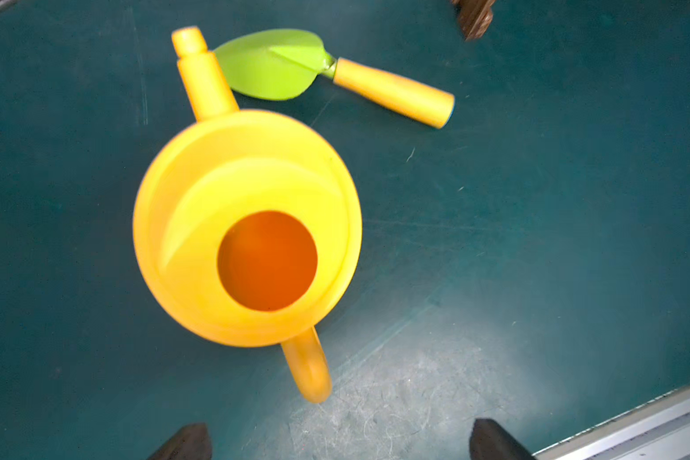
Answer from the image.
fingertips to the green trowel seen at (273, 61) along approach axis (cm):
20.5
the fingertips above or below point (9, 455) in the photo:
above
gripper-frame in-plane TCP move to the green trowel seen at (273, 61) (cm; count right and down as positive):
(-5.3, -10.3)
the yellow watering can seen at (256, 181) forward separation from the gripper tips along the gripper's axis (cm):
6.5
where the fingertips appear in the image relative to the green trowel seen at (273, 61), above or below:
below
